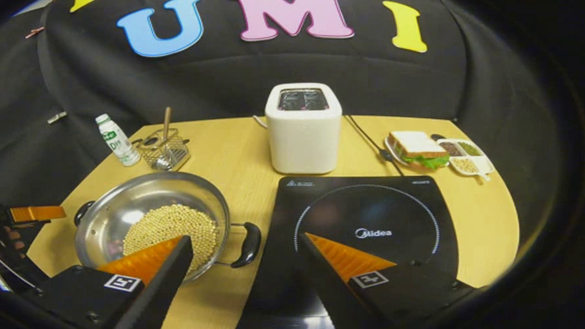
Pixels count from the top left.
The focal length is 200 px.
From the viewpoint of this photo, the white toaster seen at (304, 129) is 31 cm away.
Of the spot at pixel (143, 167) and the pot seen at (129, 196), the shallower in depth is the pot seen at (129, 196).
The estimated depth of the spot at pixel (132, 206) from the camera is 27 cm.
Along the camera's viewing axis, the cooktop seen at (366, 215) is 25 cm out.
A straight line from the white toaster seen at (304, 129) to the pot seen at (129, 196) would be 34 cm long.
